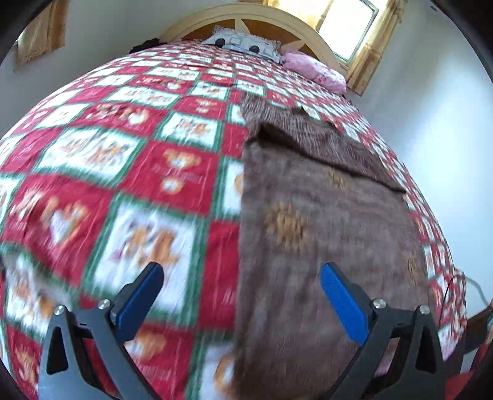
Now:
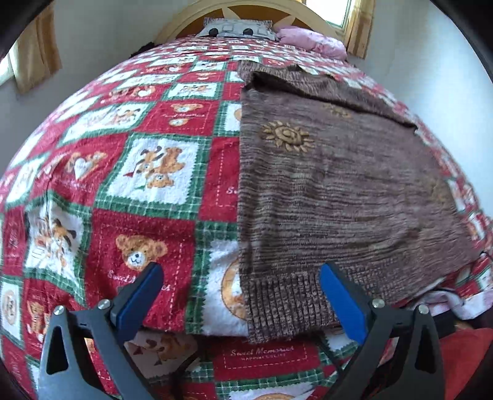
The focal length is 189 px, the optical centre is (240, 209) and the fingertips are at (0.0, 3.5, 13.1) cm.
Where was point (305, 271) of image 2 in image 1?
[289, 362]
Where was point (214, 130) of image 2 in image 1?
[212, 210]
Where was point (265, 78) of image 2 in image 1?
[271, 131]
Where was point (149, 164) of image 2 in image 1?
[139, 248]
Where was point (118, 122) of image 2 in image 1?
[101, 160]
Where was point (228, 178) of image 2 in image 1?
[226, 282]
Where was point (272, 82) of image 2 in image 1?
[277, 137]
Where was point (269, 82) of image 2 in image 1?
[274, 136]
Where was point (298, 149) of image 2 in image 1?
[296, 247]
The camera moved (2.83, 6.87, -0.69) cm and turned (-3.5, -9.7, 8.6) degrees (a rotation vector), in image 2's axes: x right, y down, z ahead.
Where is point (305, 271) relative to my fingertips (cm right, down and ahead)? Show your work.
Same point in image 1: (289, 362)
Lens distortion: too large to triangulate
Estimated depth ≈ 11.1 cm
Right of the camera ≈ 4.1 cm
Down from the camera ≈ 4.0 cm
From the fingertips = (right, down, depth) − fingertips = (4.1, 4.0, 11.1) − (0.0, 3.5, 13.1) = (4.1, 0.5, -2.0) cm
Would closing now pinch that exact spot? maybe
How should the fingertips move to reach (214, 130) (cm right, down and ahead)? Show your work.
Same point in image 1: (212, 210)
Lens distortion: too large to triangulate
Estimated depth ≈ 17.2 cm
Right of the camera ≈ -2.6 cm
Down from the camera ≈ -7.7 cm
From the fingertips = (right, down, depth) − fingertips = (-2.6, -7.7, 17.2) − (0.0, 3.5, 13.1) = (-2.6, -11.2, 4.1) cm
Would closing now pinch that exact spot? no
